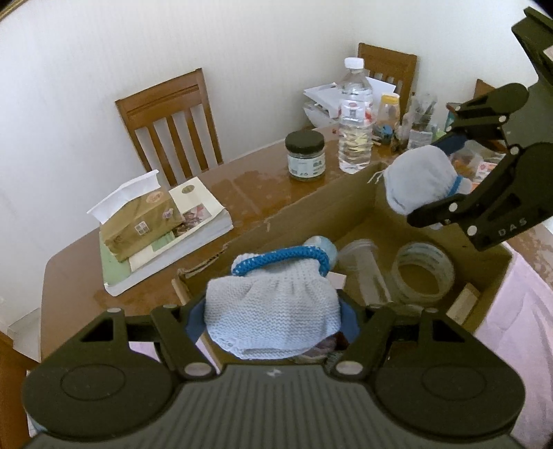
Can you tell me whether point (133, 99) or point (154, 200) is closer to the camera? point (154, 200)
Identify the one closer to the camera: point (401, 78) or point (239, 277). point (239, 277)
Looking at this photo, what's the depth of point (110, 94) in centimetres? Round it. 78 cm
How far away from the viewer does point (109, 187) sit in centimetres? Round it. 102 cm
